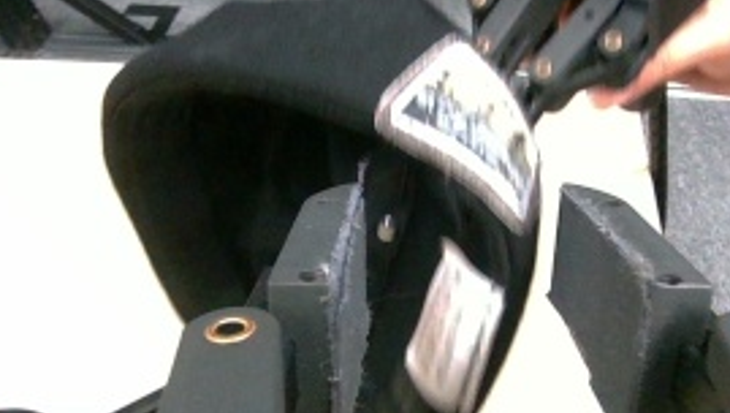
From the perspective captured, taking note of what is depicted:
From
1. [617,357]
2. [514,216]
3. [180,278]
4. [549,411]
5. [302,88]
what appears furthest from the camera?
[549,411]

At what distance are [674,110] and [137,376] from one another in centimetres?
124.8

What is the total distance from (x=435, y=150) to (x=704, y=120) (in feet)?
4.286

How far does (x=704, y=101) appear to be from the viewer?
123.8 centimetres

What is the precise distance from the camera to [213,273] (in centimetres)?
19.5

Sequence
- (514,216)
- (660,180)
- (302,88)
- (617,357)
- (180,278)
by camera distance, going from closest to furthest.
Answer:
(617,357), (302,88), (514,216), (180,278), (660,180)

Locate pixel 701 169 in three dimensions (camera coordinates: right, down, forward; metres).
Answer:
(0.679, -0.074, 1.135)

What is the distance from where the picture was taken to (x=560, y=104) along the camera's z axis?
190 millimetres

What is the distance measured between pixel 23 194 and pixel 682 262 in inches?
16.21

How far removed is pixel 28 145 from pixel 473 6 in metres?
0.338

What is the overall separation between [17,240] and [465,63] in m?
0.336

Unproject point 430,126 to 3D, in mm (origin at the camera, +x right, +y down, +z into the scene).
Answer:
(14, -17, 127)

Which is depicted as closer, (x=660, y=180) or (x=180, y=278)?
(x=180, y=278)

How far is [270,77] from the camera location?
11.2cm

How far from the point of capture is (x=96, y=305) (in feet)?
1.120

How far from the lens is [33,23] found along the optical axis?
56.44 inches

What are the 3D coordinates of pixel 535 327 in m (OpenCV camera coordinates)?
(0.092, 0.065, 0.310)

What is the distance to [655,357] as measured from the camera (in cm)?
7.2

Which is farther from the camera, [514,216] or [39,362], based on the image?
[39,362]

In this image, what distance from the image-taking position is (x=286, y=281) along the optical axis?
74 mm

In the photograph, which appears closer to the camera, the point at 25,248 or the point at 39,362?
the point at 39,362

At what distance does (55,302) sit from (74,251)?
0.112ft

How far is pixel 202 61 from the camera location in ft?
0.396
